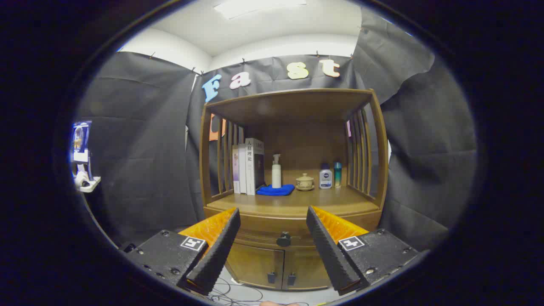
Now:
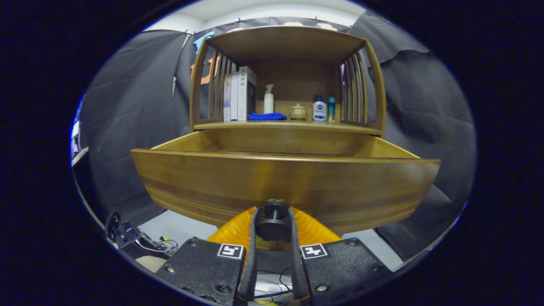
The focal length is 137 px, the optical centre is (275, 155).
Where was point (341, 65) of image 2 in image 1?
[347, 122]
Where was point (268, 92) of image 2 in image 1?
[276, 162]
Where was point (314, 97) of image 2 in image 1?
[321, 165]
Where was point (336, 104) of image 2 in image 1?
[342, 168]
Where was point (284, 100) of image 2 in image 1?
[291, 169]
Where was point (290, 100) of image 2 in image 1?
[297, 169]
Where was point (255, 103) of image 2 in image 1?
[263, 173]
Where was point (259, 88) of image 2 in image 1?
[267, 157]
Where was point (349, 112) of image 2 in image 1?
[354, 177]
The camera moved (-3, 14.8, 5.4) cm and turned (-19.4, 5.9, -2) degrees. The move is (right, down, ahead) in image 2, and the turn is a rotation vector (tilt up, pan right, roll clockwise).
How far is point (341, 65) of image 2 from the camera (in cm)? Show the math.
Match in image 1: (347, 122)
Lens distortion: too large to triangulate
Depth by eye ≈ 47.4 cm
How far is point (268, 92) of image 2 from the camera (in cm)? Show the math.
Match in image 1: (276, 162)
Lens distortion: too large to triangulate
Depth by eye ≈ 57.5 cm
